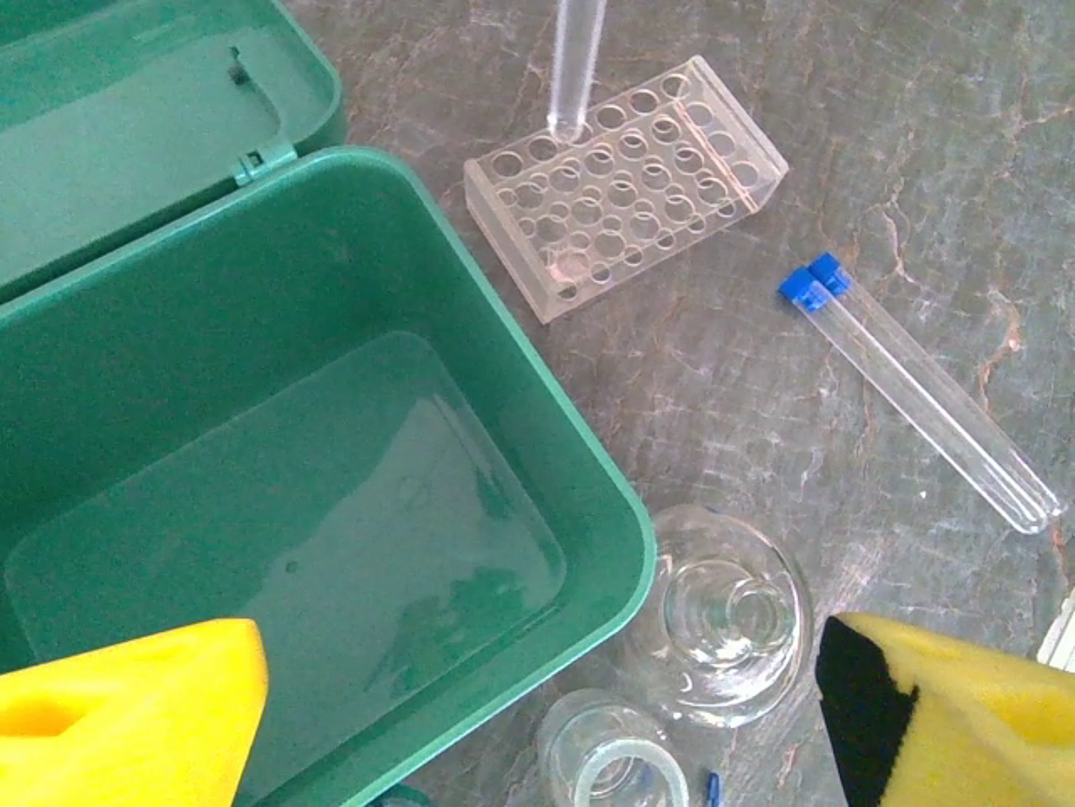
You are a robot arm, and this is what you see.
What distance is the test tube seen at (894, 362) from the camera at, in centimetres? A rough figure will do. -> 31 cm
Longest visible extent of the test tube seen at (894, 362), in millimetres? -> 159 mm
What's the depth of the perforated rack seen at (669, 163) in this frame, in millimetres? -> 313 mm
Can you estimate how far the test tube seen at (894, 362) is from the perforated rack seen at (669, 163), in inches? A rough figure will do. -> 6 in
